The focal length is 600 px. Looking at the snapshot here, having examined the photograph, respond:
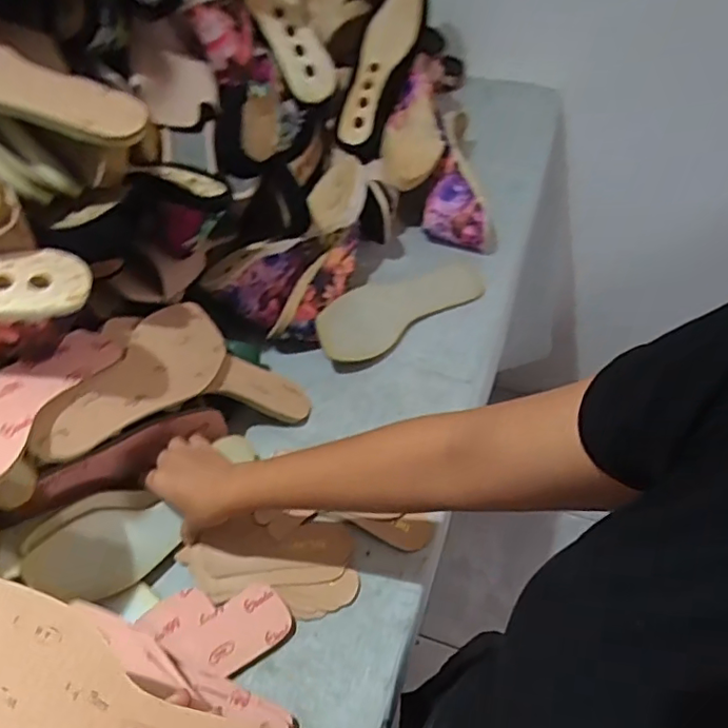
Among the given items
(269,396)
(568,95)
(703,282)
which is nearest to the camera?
(269,396)

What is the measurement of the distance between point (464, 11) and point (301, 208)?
46.1cm

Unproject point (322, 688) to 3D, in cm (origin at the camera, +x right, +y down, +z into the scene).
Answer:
(-3.7, 29.8, 50.8)

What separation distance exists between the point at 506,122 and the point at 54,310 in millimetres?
953

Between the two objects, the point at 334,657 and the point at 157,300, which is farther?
the point at 157,300

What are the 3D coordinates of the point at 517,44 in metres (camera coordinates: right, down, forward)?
(0.226, -0.475, 1.094)

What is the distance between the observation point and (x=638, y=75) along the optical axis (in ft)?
4.131

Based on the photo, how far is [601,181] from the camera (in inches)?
56.71

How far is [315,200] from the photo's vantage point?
76.4cm

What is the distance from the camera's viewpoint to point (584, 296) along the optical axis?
163.2 centimetres

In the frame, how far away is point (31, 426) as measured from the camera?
439mm

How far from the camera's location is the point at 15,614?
303 millimetres

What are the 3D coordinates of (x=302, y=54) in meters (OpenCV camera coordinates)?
(-0.090, -0.394, 0.889)

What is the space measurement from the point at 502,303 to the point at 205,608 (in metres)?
0.533

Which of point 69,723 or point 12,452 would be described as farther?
point 12,452

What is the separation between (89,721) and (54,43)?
0.618 m

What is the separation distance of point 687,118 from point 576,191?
22.5 centimetres

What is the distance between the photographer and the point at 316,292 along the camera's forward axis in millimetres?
746

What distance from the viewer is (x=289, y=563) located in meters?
0.582

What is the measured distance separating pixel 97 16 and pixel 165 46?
69 mm

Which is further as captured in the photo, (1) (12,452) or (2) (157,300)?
(2) (157,300)

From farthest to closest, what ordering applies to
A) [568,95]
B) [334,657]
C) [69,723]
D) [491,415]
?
[568,95]
[334,657]
[491,415]
[69,723]

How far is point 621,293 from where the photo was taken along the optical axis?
167.1cm
